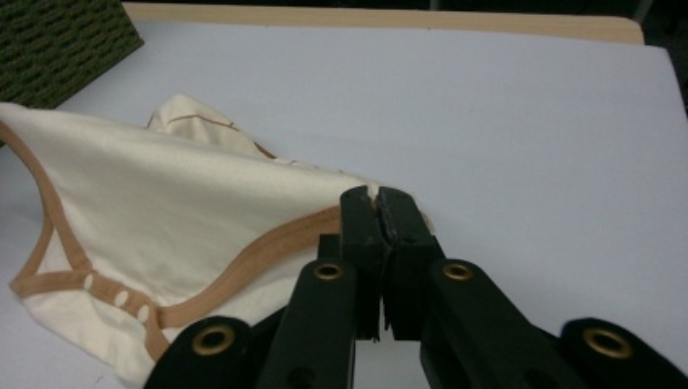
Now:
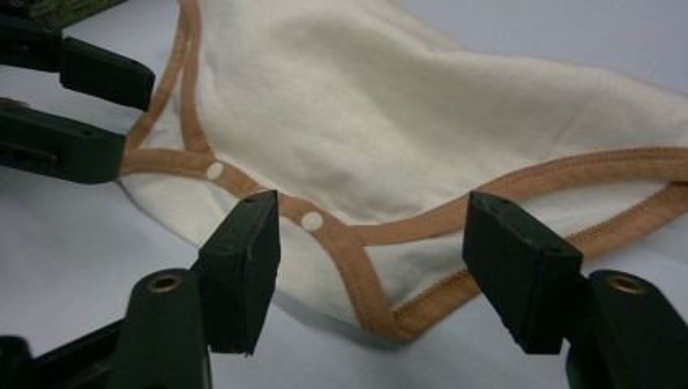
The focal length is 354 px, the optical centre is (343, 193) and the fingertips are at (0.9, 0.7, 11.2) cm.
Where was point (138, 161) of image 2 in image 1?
[33, 285]
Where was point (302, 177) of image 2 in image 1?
[143, 272]
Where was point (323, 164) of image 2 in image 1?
[152, 258]
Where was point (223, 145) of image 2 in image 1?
[96, 255]
